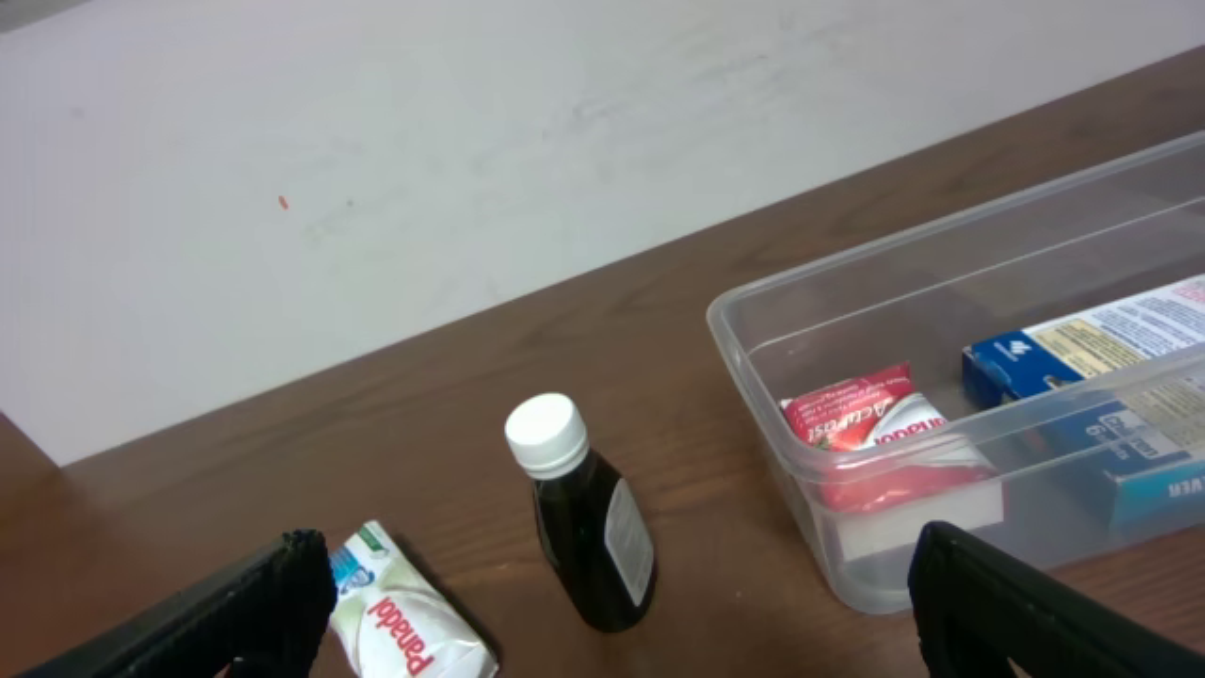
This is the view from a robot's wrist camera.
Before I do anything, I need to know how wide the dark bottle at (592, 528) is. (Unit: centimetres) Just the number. 4.4
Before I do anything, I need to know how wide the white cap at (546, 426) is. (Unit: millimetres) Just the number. 29
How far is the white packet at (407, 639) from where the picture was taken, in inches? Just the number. 10.7
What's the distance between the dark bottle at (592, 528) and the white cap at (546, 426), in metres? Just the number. 0.049
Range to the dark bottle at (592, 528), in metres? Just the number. 0.251
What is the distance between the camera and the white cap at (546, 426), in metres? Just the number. 0.238
